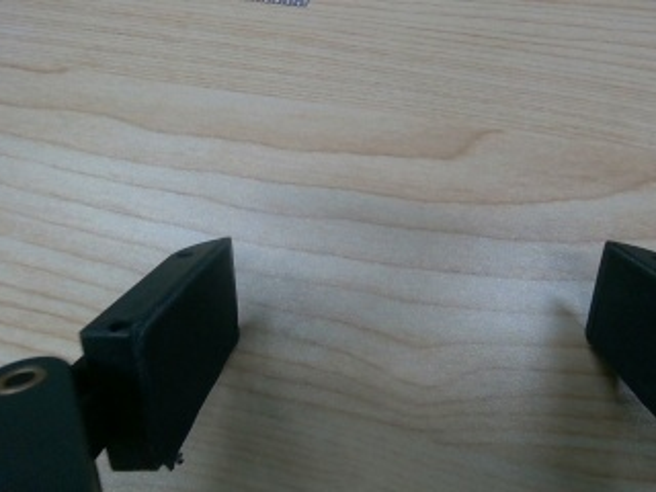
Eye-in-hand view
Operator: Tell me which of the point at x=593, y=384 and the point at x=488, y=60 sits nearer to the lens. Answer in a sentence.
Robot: Of the point at x=593, y=384 and the point at x=488, y=60, the camera is closer to the point at x=593, y=384.
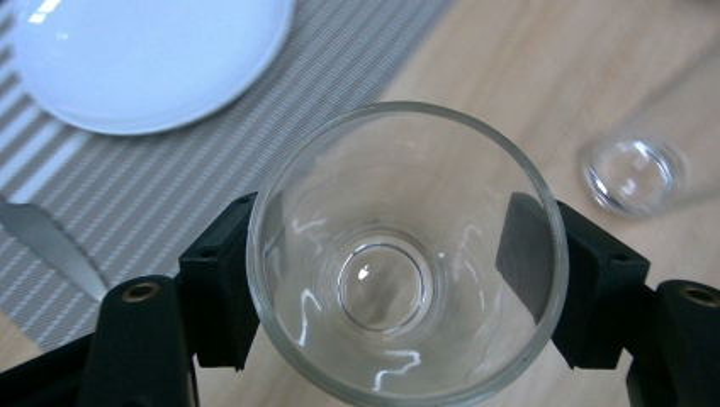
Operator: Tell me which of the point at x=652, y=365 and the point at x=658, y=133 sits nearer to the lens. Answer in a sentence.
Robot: Of the point at x=652, y=365 and the point at x=658, y=133, the camera is closer to the point at x=652, y=365.
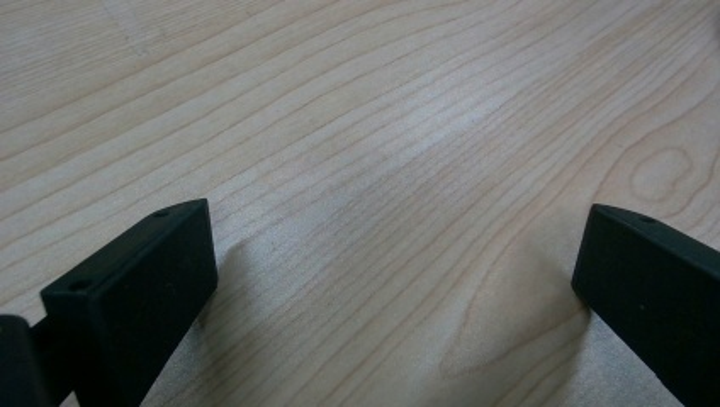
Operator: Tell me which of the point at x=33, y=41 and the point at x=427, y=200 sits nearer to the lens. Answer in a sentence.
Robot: Of the point at x=33, y=41 and the point at x=427, y=200, the camera is closer to the point at x=427, y=200.
